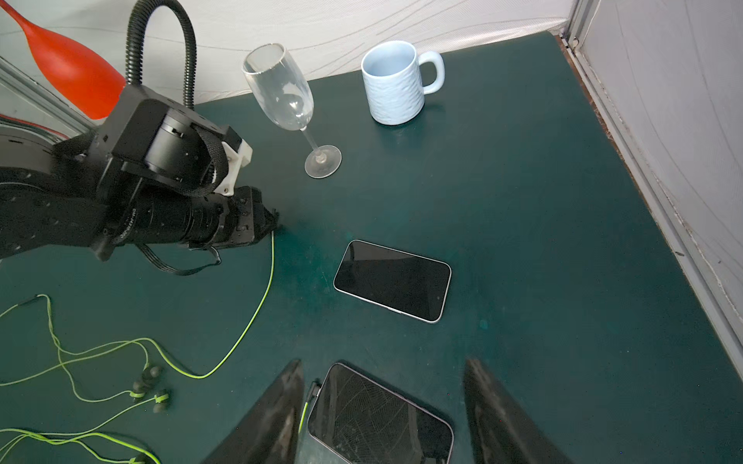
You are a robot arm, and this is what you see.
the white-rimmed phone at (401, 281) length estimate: 146 mm
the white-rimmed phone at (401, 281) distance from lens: 339 mm
